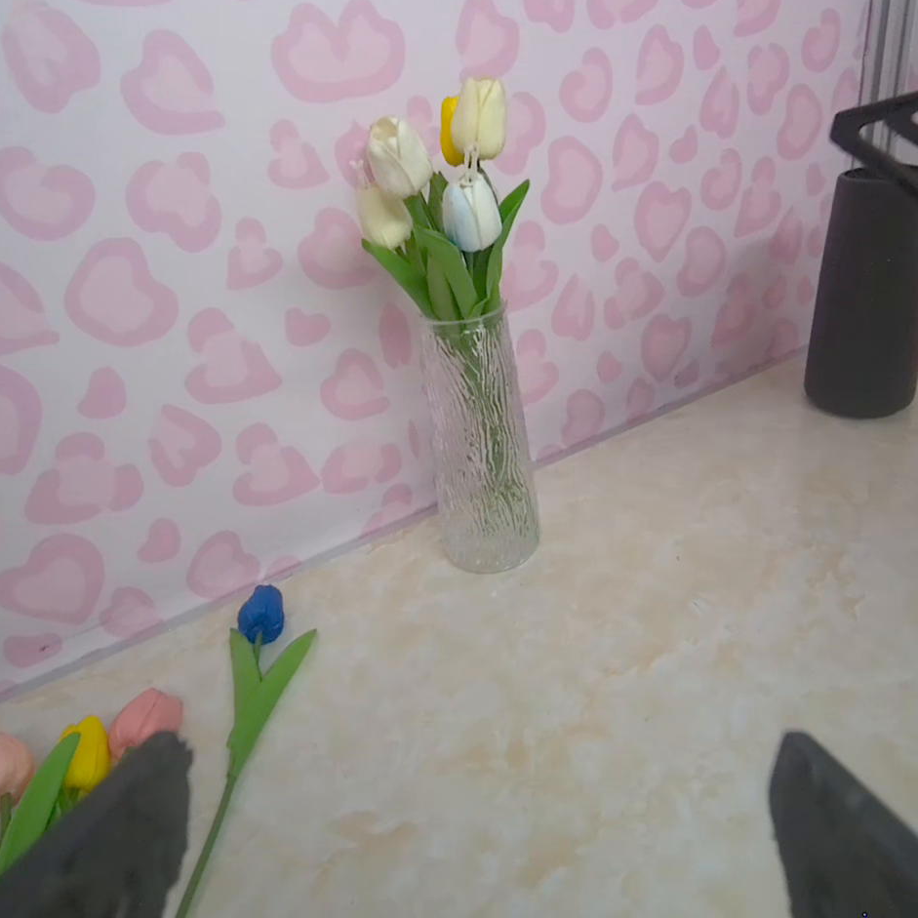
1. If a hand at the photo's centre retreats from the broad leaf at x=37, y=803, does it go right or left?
right
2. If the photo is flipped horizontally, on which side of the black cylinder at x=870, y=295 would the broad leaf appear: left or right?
right
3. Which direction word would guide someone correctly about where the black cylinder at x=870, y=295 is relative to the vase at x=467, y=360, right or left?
right
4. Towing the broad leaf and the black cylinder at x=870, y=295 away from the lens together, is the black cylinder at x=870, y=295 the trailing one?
no
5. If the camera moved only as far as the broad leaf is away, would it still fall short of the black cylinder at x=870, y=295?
yes
